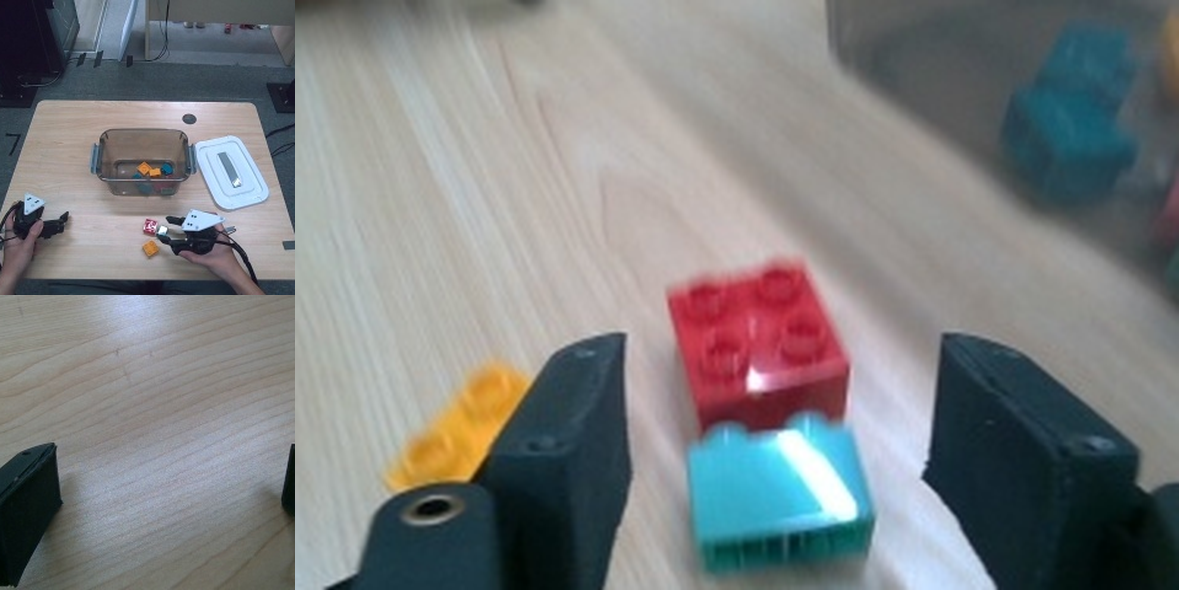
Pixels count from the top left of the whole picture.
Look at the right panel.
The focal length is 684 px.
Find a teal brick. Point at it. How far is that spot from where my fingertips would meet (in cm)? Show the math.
Where the fingertips would meet: at (778, 384), depth ≈ 11.2 cm
Teal brick: at (782, 494), depth ≈ 12.1 cm
Ahead = object depth − fingertip depth = 12.1 − 11.2 = 0.9 cm
Right of the fingertips ≈ 0.1 cm
Down from the fingertips ≈ 2.0 cm
Straight-line distance = √(ahead² + right² + down²) = √(0.9² + 0.1² + 2.0²) = 2.2 cm
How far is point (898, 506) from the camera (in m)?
0.13
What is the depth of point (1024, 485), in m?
0.07
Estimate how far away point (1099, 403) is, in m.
0.14
